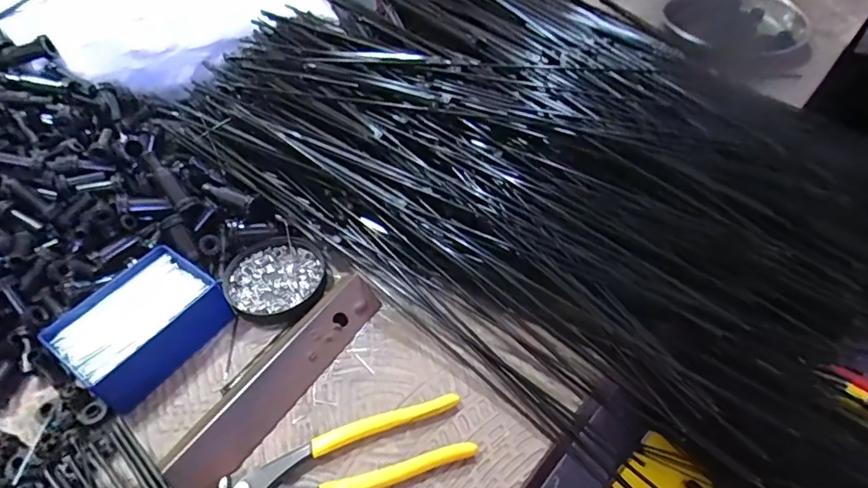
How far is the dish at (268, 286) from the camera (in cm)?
44.7
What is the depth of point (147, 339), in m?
0.374
